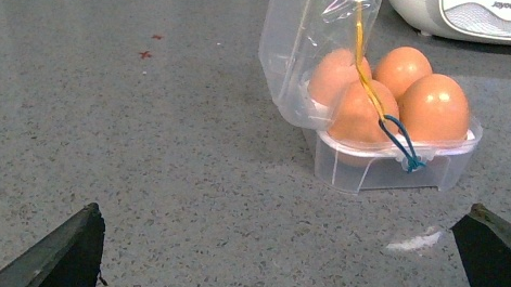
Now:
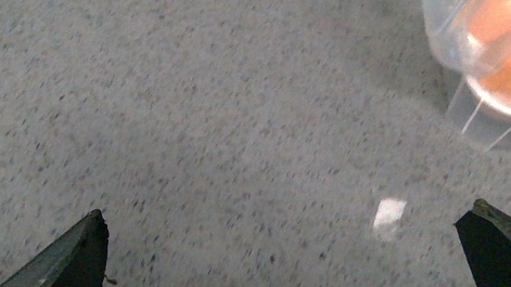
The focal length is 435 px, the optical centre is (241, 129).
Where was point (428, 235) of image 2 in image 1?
[320, 281]
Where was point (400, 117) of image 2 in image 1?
[276, 183]
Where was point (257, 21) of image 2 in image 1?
[131, 126]
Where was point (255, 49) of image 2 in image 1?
[132, 150]
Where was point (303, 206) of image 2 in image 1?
[197, 283]
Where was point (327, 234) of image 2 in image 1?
out of view
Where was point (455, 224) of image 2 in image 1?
on the gripper
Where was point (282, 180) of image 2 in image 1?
[173, 263]
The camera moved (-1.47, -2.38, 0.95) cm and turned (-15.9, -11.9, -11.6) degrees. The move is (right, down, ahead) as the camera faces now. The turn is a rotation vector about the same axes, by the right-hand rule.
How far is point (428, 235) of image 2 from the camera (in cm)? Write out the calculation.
In image 1: (320, 281)
Lens distortion: small
Corrected for the turn = (320, 281) rotated by (15.9, 11.9, 11.6) degrees = (390, 181)
Shift in y = 181 − 235 = -54 px
Pixels from centre = 181 − 129 = 52 px
Depth = (focal length × move down − pixels from centre × move ahead) ÷ shift = (435 × (-2.38) − 52 × 0.95) ÷ (-54) = (-1035.3 − 49.4) ÷ (-54) = -1084.7 ÷ (-54) = 20.1 cm
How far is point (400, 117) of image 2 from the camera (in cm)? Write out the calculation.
In image 1: (276, 183)
Lens distortion: small
Corrected for the turn = (276, 183) rotated by (15.9, 11.9, 11.6) degrees = (370, 77)
Shift in y = 77 − 117 = -40 px
Pixels from centre = 77 − 129 = -52 px
Depth = (focal length × move down − pixels from centre × move ahead) ÷ shift = (435 × (-2.38) − (-52) × 0.95) ÷ (-40) = (-1035.3 − (-49.4)) ÷ (-40) = -985.9 ÷ (-40) = 24.6 cm
